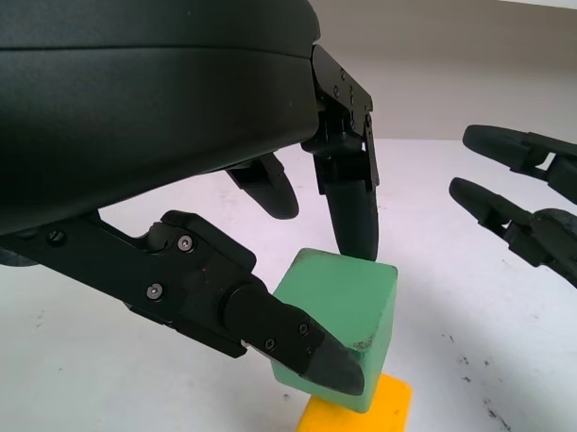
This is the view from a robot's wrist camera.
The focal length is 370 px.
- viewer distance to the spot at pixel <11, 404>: 24 centimeters
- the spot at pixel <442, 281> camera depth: 35 centimeters
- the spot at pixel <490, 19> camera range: 49 centimeters
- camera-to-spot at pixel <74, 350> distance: 27 centimeters
